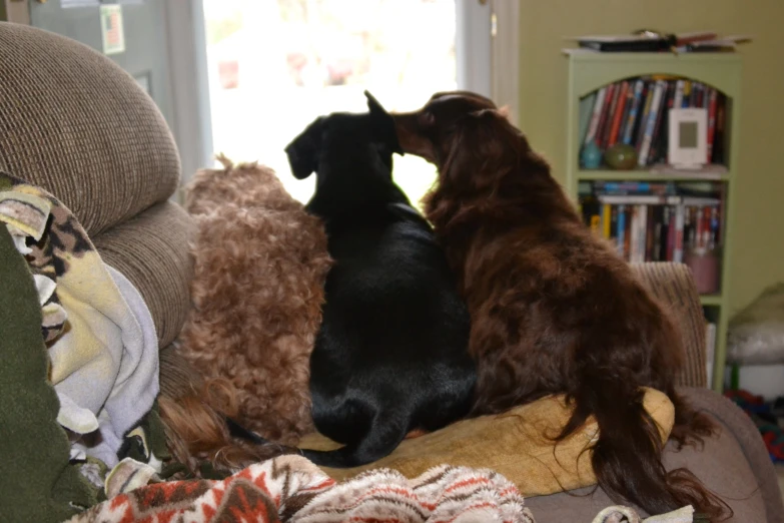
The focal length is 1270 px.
By how much does the camera's distance to the dark brown long-haired dog located at (x=552, y=300) exceed its distance to the patterned blanket located at (x=317, y=496), in meters?
0.43 m.
By how much does the camera's distance to the green bookcase located at (x=685, y=68) exceed its distance to the tan pillow located at (x=507, y=446), in meters?
1.34 m.
By how much does the camera's distance to the surface at (x=609, y=0) exceed its distance to the surface at (x=660, y=409), in meters?
1.72 m.
